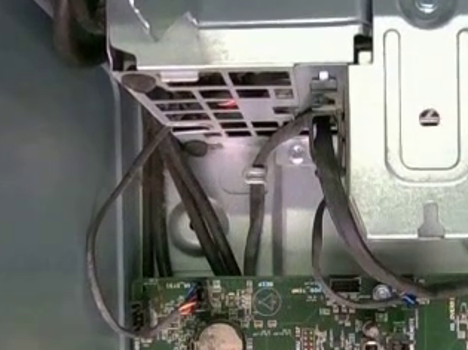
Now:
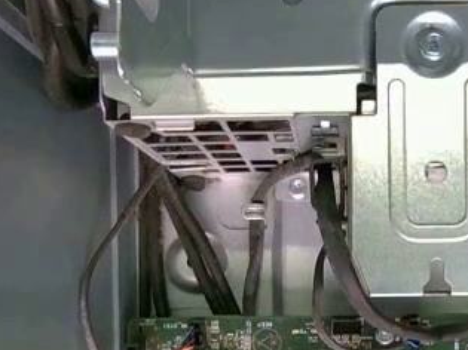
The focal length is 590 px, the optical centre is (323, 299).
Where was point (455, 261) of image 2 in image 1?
[448, 203]
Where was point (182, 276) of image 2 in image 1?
[184, 239]
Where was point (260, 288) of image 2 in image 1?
[261, 251]
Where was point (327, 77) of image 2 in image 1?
[325, 29]
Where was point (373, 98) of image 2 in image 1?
[370, 49]
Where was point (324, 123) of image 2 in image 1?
[323, 75]
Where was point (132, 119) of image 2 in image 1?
[138, 70]
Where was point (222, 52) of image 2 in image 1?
[224, 5]
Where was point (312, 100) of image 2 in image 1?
[311, 51]
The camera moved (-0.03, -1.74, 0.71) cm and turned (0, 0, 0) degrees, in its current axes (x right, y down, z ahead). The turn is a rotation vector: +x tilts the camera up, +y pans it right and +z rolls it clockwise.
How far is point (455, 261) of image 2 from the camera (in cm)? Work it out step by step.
Match in image 1: (448, 203)
Lens distortion: small
With the camera's turn undone = (448, 203) rotated by (0, 0, 0) degrees = (448, 203)
Parallax in y = 203 - 261 = -58 px
Pixels from centre = 203 - 299 = -96 px
Depth = (focal length * move down - pixels from centre * move ahead) / parallax = (590 * (-1.74) - (-96) * 0.71) / (-58) = (-1026.6 - (-68.16)) / (-58) = -958.44 / (-58) = 16.5 cm
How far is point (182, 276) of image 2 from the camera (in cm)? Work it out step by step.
Match in image 1: (184, 239)
Lens distortion: small
With the camera's turn undone = (184, 239) rotated by (0, 0, 0) degrees = (184, 239)
Parallax in y = 239 - 276 = -37 px
Pixels from centre = 239 - 299 = -60 px
Depth = (focal length * move down - pixels from centre * move ahead) / parallax = (590 * (-1.74) - (-60) * 0.71) / (-37) = (-1026.6 - (-42.6)) / (-37) = -984 / (-37) = 26.6 cm
